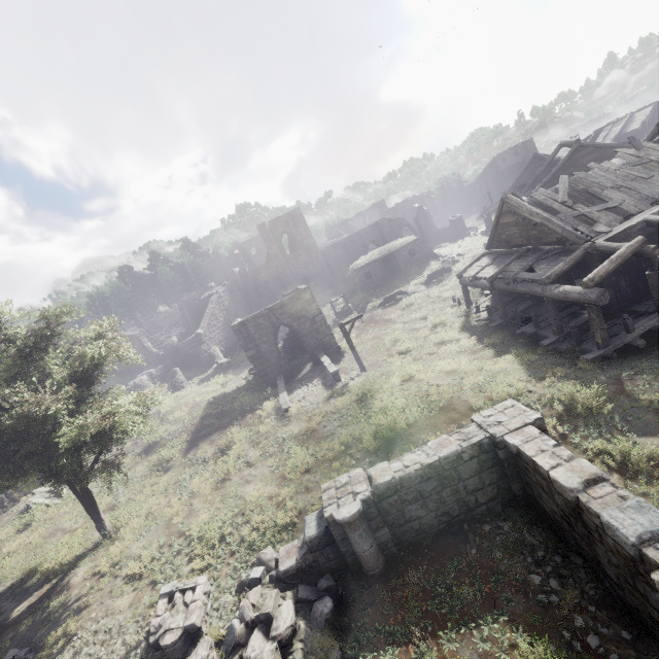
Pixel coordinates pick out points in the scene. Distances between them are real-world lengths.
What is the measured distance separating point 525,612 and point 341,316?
27123 millimetres

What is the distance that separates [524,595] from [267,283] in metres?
39.2

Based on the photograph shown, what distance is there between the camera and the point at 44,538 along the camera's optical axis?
15.3 meters

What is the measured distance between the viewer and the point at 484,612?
6863mm

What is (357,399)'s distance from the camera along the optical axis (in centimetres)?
1567

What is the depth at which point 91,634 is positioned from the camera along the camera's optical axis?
9469mm

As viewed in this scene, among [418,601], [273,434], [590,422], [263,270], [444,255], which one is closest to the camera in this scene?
[418,601]

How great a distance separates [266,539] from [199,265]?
1846 inches

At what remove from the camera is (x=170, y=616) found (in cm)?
874

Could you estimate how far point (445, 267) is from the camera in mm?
32938

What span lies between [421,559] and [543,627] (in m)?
2.68

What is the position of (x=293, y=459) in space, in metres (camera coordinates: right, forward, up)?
(-1.52, 14.08, -5.57)

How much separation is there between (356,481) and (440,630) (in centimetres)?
337

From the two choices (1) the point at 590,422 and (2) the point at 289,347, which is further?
(2) the point at 289,347

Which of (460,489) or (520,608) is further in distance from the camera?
(460,489)

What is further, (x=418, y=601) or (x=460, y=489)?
(x=460, y=489)

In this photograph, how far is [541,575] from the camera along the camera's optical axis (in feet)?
23.3

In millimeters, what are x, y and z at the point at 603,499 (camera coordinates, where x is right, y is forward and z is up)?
(4795, 5758, -2978)

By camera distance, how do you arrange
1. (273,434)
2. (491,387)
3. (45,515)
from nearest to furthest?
(491,387) < (273,434) < (45,515)

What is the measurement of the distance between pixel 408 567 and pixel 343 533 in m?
1.81

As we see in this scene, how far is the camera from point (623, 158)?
16.6 metres

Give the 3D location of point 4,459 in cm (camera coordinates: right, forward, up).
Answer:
(-1004, 1018, -402)

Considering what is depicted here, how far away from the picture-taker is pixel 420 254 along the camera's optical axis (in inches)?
1439
